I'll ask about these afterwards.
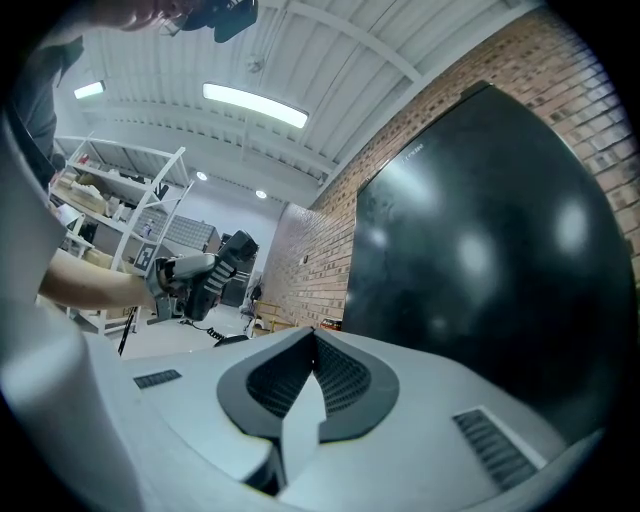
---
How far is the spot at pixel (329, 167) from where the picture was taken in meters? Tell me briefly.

I'd estimate 2.00 m.

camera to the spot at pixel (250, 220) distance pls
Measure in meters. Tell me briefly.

5.27 m or so.

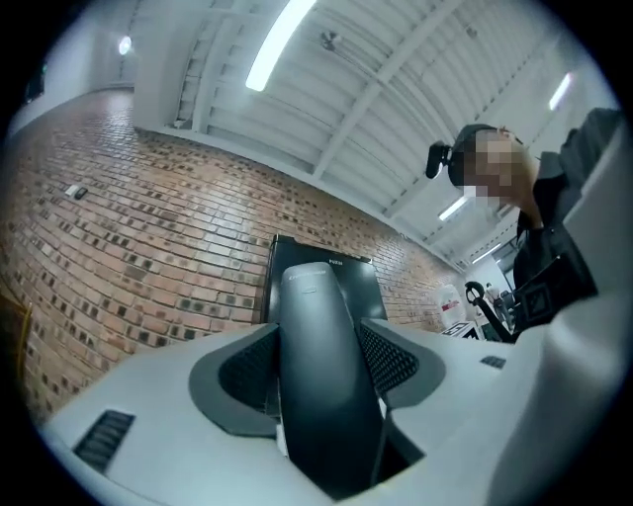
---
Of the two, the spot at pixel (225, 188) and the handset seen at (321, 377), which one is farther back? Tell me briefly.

The spot at pixel (225, 188) lies farther out.

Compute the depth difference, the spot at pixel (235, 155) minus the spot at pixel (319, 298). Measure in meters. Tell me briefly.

Close to 1.11 m.

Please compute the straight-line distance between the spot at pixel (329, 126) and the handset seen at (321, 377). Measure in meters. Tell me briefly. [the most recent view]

It's about 2.04 m.

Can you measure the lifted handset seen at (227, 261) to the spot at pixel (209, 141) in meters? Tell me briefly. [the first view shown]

The distance is about 2.79 m.

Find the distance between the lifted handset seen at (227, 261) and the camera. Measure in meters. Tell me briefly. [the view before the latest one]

It's roughly 0.24 m from the lens.

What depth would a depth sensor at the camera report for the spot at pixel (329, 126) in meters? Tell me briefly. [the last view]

That's 1.43 m.

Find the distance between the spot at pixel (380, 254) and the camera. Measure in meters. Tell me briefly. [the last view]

Approximately 1.54 m.

